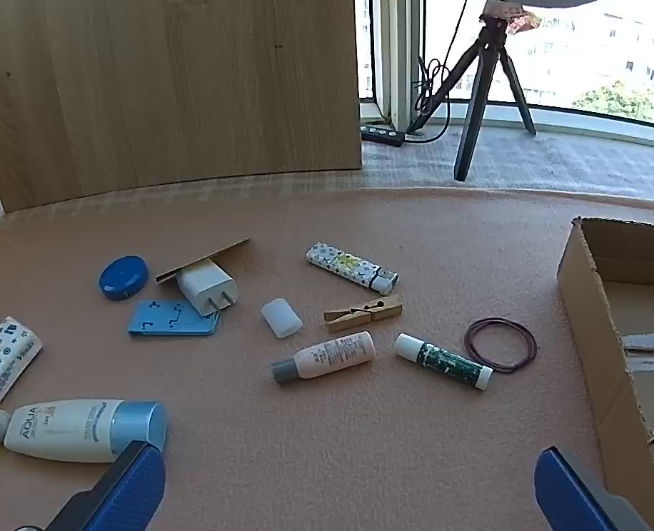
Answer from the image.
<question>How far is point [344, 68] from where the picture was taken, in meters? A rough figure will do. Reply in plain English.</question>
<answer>The estimated depth of point [344, 68] from the camera is 0.44m.</answer>
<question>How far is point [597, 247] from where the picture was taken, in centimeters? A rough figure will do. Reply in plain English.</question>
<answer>Measured from the camera, point [597, 247] is 32cm away.</answer>
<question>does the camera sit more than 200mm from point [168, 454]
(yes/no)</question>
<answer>Yes</answer>
